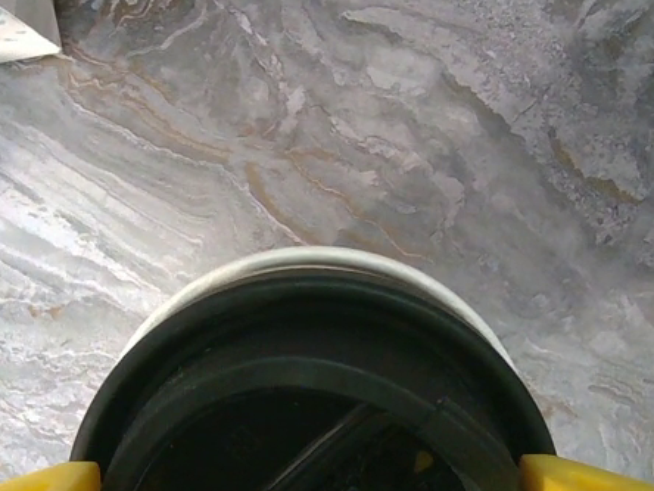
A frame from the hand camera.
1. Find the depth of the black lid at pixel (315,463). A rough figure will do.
9 cm
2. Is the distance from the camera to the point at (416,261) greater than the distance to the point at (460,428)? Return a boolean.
true
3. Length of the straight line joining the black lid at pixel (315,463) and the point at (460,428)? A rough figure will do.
2 cm
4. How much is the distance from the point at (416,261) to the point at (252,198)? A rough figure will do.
6 cm
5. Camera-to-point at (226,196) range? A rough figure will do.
20 cm
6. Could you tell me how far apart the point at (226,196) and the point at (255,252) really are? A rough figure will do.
2 cm
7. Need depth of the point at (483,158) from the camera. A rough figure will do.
20 cm
